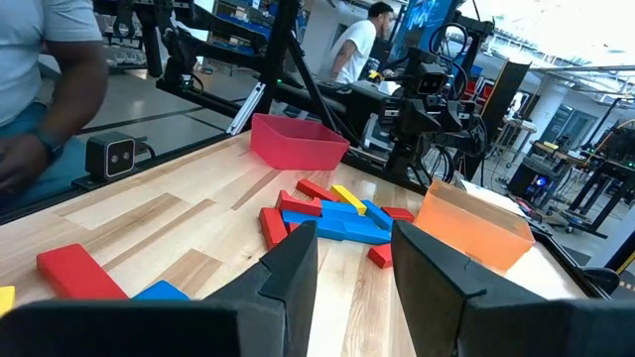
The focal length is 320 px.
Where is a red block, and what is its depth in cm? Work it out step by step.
Location: (308, 187)
Endpoints: (298, 182), (334, 202)
Size in pixels = √((334 − 298)² + (202 − 182)²) = 41 px
True size ≈ 7.1 cm
Distance = focal length × true size / size in pixels = 320 × 7.1 / 41 = 55.4 cm
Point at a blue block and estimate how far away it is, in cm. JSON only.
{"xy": [162, 292], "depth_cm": 24.7}
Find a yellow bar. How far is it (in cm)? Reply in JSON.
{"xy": [347, 197], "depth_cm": 55.6}
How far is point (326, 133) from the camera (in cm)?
73.6
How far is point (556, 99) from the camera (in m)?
4.05
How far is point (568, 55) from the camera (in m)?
3.87
